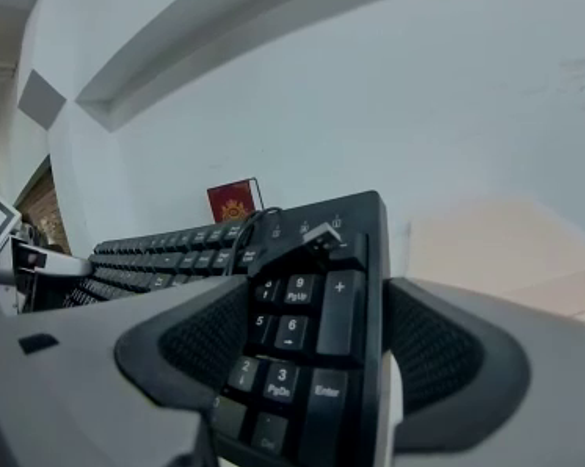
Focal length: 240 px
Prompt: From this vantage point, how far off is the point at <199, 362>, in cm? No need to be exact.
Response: around 9 cm

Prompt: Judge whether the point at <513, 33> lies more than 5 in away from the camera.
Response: yes

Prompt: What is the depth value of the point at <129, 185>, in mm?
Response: around 888 mm

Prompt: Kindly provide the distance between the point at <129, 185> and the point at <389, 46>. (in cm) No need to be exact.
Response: around 106 cm

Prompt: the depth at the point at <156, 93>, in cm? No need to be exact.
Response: around 67 cm

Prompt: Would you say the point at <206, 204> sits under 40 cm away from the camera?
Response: no

